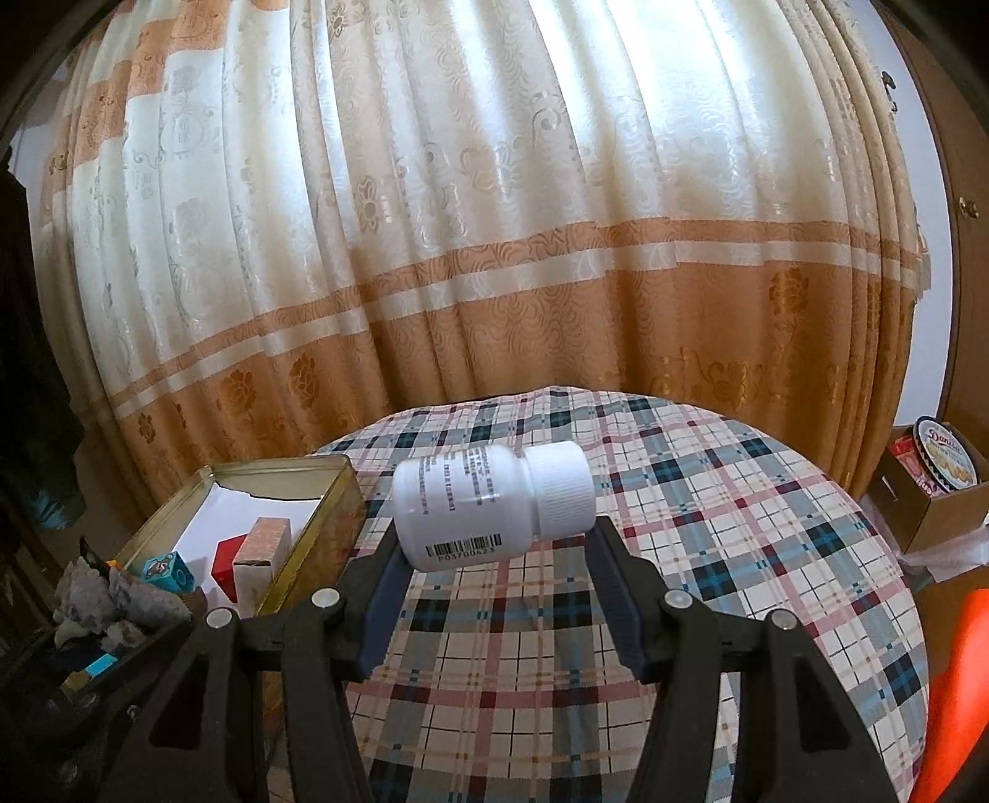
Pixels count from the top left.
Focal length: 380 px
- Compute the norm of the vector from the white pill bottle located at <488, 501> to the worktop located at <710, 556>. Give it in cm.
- 16.9 cm
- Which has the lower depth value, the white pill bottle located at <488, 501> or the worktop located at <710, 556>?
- The white pill bottle
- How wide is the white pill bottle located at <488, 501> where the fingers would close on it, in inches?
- 1.3 in
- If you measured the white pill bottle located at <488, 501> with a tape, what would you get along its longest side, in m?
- 0.056 m
